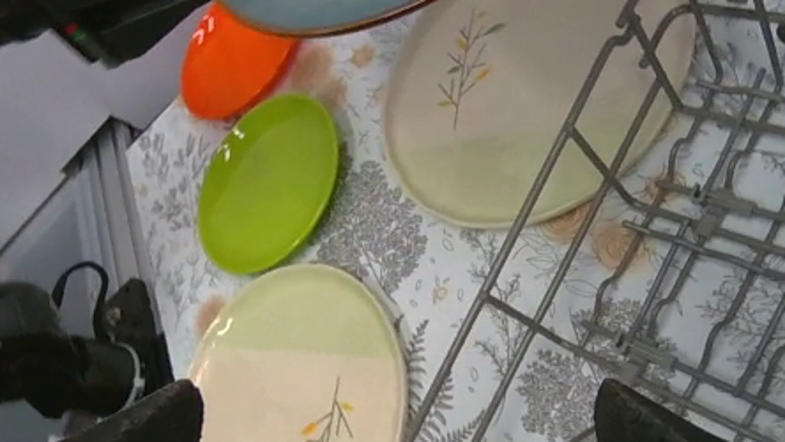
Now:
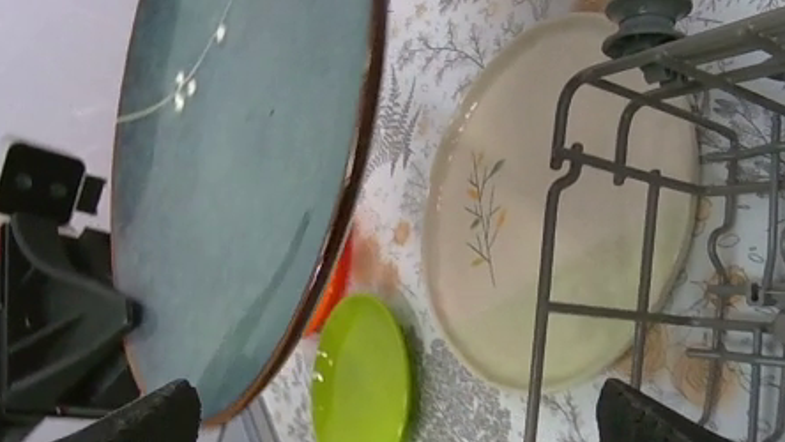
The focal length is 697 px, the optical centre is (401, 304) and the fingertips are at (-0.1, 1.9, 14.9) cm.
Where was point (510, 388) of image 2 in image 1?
[438, 217]
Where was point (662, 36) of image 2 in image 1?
out of view
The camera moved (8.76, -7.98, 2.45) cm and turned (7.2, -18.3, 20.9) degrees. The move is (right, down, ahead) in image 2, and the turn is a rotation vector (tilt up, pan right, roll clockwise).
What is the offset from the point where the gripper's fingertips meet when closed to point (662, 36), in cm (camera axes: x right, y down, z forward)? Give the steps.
Match in image 1: out of view, so can't triangulate
Estimated depth: about 22.7 cm
Right of the camera = (x - centre x) * depth / focal length = (662 - 401) * 22.7 / 697 = 8.5 cm
Down from the camera = (y - centre y) * depth / focal length = (36 - 304) * 22.7 / 697 = -8.7 cm
Offset = (right, down, depth) - fingertips = (8.5, -8.7, 22.7) - (-0.1, 1.9, 14.9) = (8.6, -10.6, 7.8) cm
Between the fingers? no
